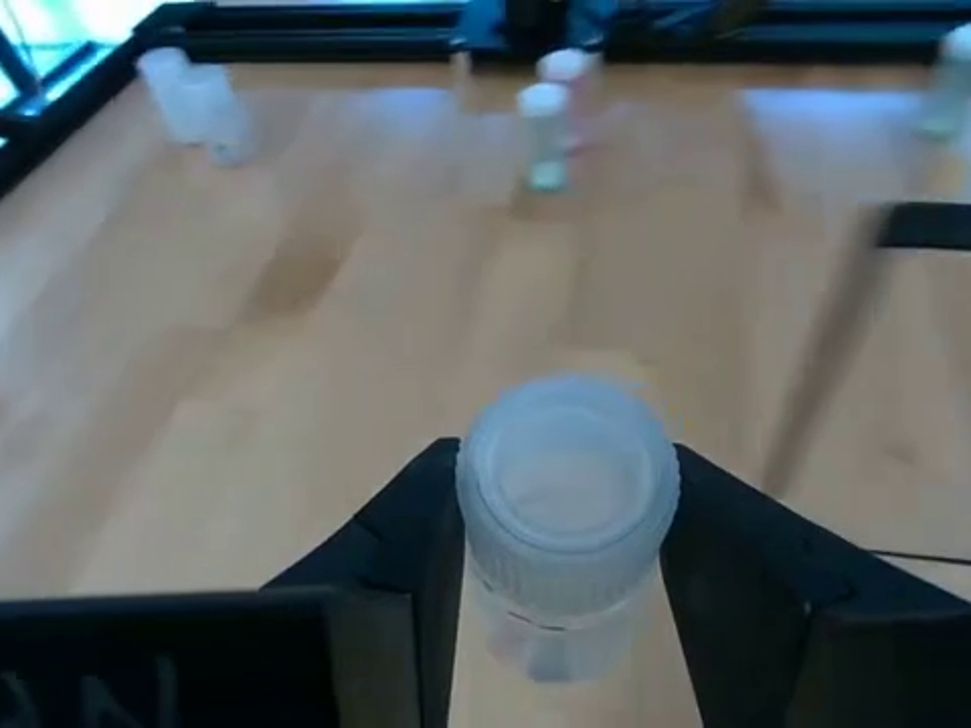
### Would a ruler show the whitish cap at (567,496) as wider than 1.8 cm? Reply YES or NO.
YES

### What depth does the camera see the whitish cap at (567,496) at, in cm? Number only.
9.0

